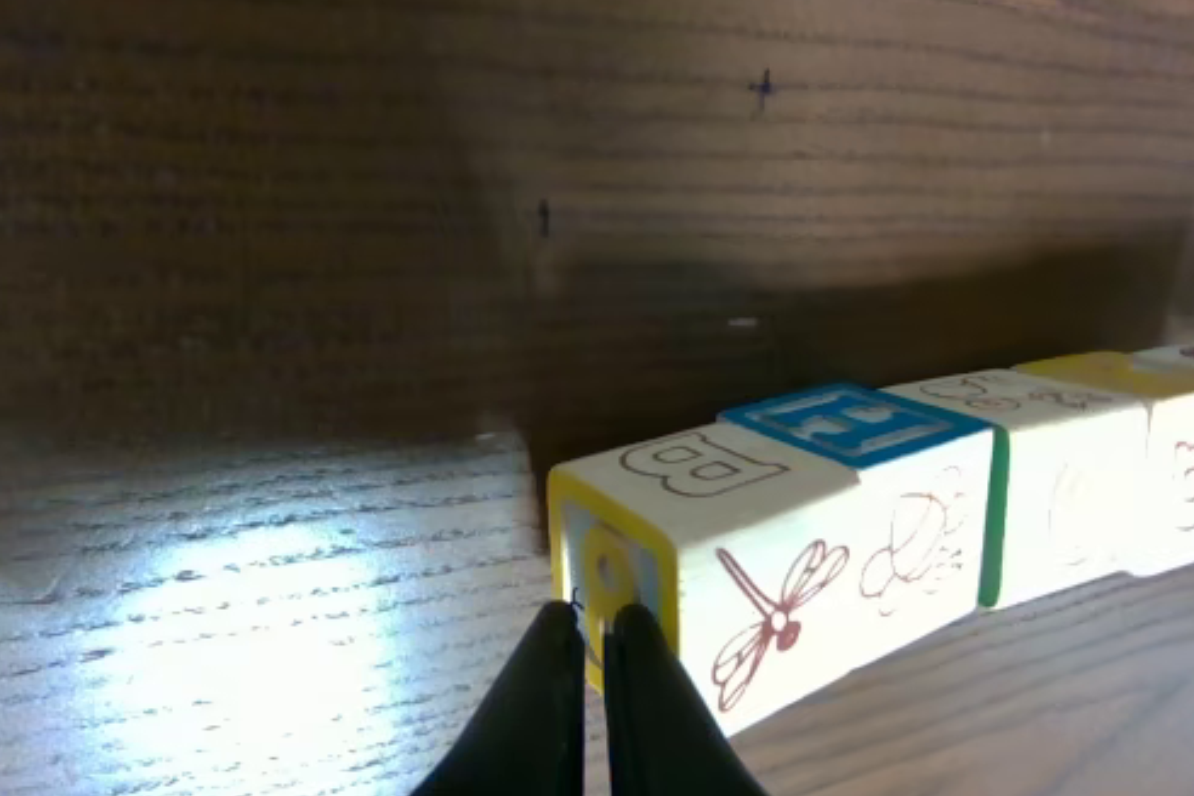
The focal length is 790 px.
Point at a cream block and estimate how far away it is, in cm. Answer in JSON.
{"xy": [1071, 428], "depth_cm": 12.0}
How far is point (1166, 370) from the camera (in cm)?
14.7
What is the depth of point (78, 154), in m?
0.083
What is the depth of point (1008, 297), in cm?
15.4
